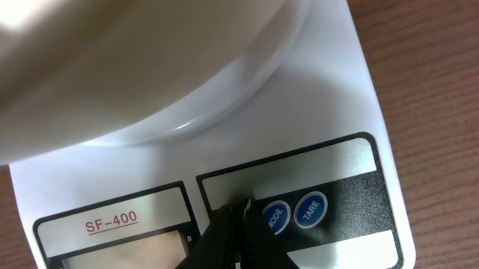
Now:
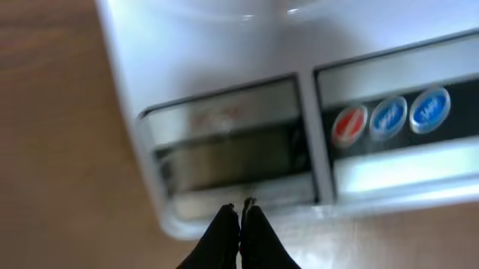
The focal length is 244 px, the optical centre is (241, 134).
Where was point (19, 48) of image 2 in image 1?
out of view
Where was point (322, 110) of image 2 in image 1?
[210, 213]
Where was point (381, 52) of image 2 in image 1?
[259, 160]
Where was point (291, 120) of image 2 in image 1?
[185, 225]
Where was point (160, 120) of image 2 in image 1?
[53, 228]
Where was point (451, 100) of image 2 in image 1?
[328, 203]
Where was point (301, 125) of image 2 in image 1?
[193, 228]
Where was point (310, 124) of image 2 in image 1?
[201, 228]
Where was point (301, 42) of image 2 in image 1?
[183, 153]
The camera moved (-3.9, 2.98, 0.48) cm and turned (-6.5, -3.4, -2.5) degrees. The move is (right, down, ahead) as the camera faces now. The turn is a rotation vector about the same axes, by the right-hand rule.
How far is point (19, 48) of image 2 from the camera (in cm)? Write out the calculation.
Match in image 1: out of view, so can't triangulate
Depth by eye ≈ 13.6 cm
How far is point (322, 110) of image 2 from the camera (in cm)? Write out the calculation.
Match in image 1: (210, 213)
Lens distortion: small
Without the rotation = (210, 213) rotated by (6.5, 3.4, 2.5) degrees = (223, 182)
Parallax in x = 223 − 322 = -99 px
Pixels from centre = 223 − 241 = -18 px
Depth = (focal length × move right − pixels from centre × move ahead) / parallax = (244 × (-3.9) − (-18) × 0.48) / (-99) = (-951.6 − (-8.64)) / (-99) = -942.96 / (-99) = 9.5 cm
